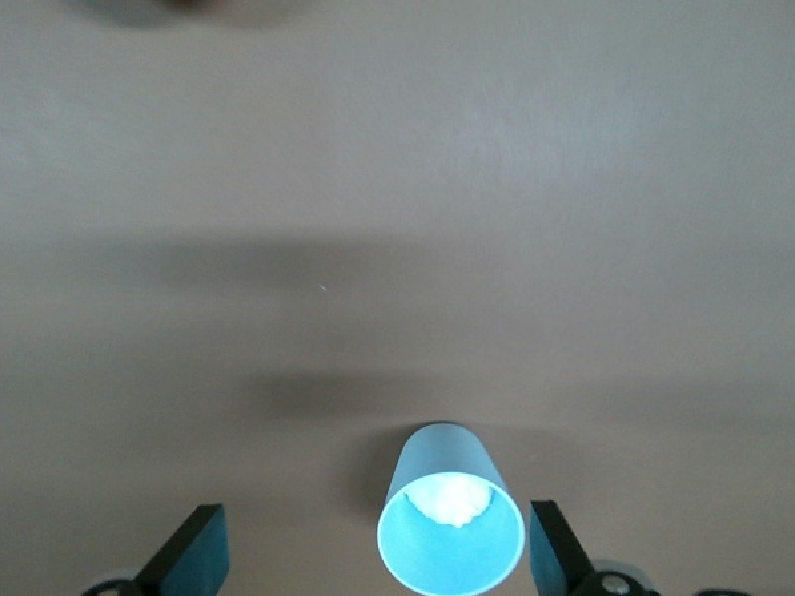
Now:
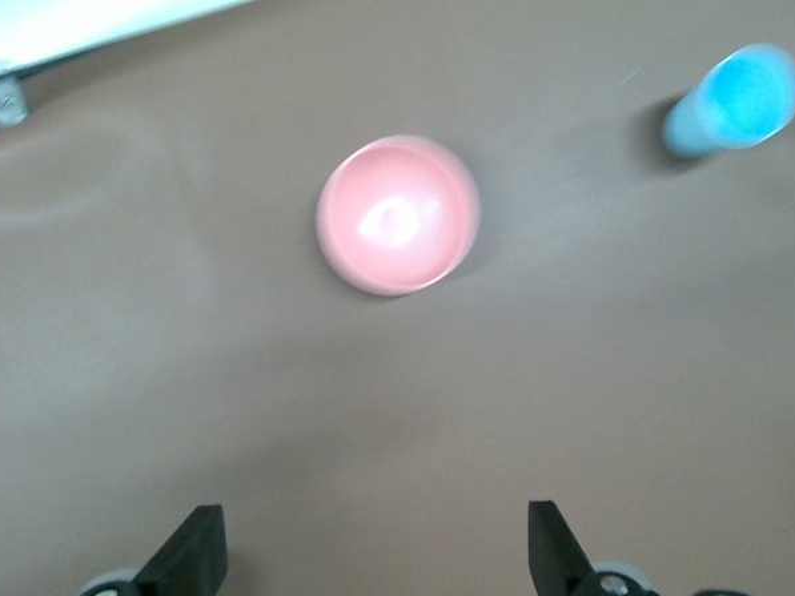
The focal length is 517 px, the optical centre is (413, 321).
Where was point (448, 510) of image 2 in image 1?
[127, 408]
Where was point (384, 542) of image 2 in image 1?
[17, 425]
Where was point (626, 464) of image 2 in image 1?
[425, 429]
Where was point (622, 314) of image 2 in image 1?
[496, 183]
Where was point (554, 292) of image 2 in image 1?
[391, 102]
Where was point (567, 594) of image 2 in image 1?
on the gripper
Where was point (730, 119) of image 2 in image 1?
out of view
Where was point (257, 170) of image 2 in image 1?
out of view
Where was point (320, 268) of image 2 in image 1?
out of view
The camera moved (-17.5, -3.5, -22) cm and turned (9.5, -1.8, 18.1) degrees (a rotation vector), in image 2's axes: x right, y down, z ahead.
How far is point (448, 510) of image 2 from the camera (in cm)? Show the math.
In image 1: (127, 408)
Lens distortion: small
With the camera's turn undone = (127, 408) rotated by (-9.5, 1.8, -18.1) degrees = (188, 583)
Parallax in x = 188 - 448 = -260 px
Pixels from centre = 188 - 413 = -225 px
Depth = (focal length * move right - pixels from centre * move ahead) / parallax = (517 * (-17.5) - (-225) * (-22)) / (-260) = (-9047.5 - 4950) / (-260) = -13997.5 / (-260) = 53.8 cm
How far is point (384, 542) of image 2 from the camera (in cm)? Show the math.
In image 1: (17, 425)
Lens distortion: small
With the camera's turn undone = (17, 425) rotated by (-9.5, 1.8, -18.1) degrees = (83, 637)
Parallax in x = 83 - 384 = -301 px
Pixels from centre = 83 - 413 = -330 px
Depth = (focal length * move right - pixels from centre * move ahead) / parallax = (517 * (-17.5) - (-330) * (-22)) / (-301) = (-9047.5 - 7260) / (-301) = -16307.5 / (-301) = 54.2 cm
